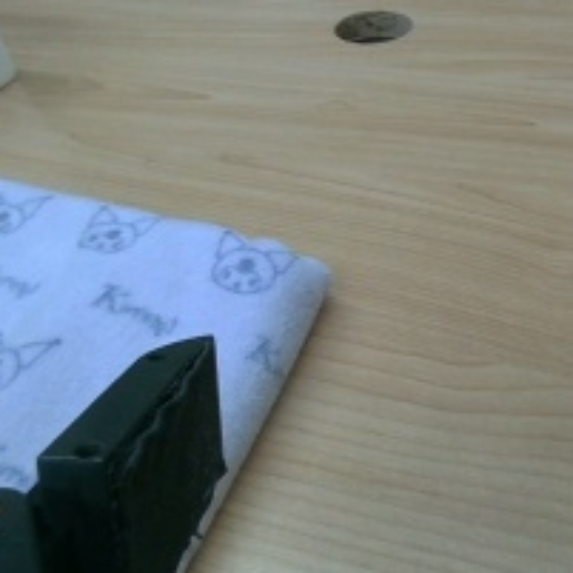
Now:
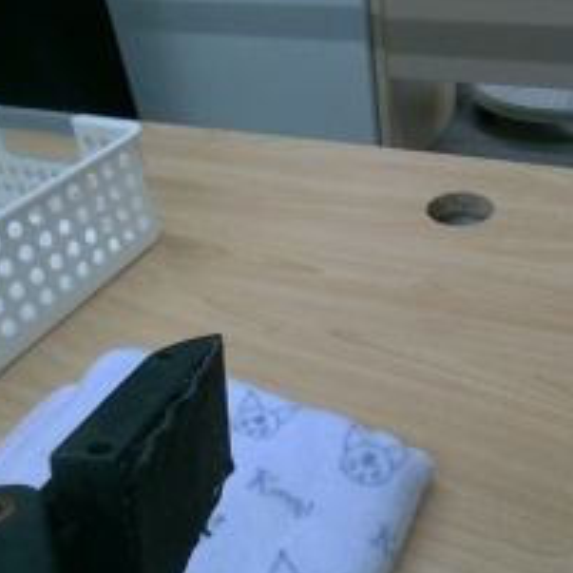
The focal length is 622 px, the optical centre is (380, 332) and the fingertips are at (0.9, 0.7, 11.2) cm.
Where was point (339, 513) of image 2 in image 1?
[209, 326]
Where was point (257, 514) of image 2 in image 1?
[104, 335]
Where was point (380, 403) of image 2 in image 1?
[271, 222]
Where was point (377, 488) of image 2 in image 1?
[256, 296]
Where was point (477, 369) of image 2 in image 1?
[389, 182]
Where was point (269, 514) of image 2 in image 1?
[120, 334]
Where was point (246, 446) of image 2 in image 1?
[92, 261]
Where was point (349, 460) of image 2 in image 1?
[222, 268]
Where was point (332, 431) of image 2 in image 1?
[202, 241]
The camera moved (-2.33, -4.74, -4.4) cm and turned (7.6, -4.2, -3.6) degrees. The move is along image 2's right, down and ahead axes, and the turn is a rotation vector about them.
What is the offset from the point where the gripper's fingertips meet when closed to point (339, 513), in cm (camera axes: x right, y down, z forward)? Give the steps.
In image 1: (209, 326)
Lens distortion: small
Corrected for the turn = (209, 326) rotated by (-7.6, 4.2, 3.6) degrees = (254, 399)
Shift in y = 399 - 513 = -114 px
Pixels from centre = 399 - 332 = 67 px
Depth = (focal length × move down - pixels from centre × move ahead) / shift = (622 × (-4.74) - 67 × (-4.4)) / (-114) = (-2948.28 - (-294.8)) / (-114) = -2653.48 / (-114) = 23.3 cm
Right of the camera = (x - centre x) × depth / focal length = (339 - 380) × 23.3 / 622 = -1.5 cm
Down from the camera = (y - centre y) × depth / focal length = (513 - 332) × 23.3 / 622 = 6.8 cm
Offset = (right, down, depth) - fingertips = (-1.5, 6.8, 23.3) - (0.9, 0.7, 11.2) = (-2.4, 6.1, 12.1) cm
Between the fingers? no
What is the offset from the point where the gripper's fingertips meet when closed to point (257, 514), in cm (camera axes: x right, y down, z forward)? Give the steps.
In image 1: (104, 335)
Lens distortion: small
Corrected for the turn = (104, 335) rotated by (-7.6, 4.2, 3.6) degrees = (153, 401)
Shift in y = 401 - 514 = -113 px
Pixels from centre = 401 - 332 = 69 px
Depth = (focal length × move down - pixels from centre × move ahead) / shift = (622 × (-4.74) - 69 × (-4.4)) / (-113) = (-2948.28 - (-303.6)) / (-113) = -2644.68 / (-113) = 23.4 cm
Right of the camera = (x - centre x) × depth / focal length = (257 - 380) × 23.4 / 622 = -4.6 cm
Down from the camera = (y - centre y) × depth / focal length = (514 - 332) × 23.4 / 622 = 6.8 cm
Offset = (right, down, depth) - fingertips = (-4.6, 6.8, 23.4) - (0.9, 0.7, 11.2) = (-5.5, 6.1, 12.2) cm
Between the fingers? no
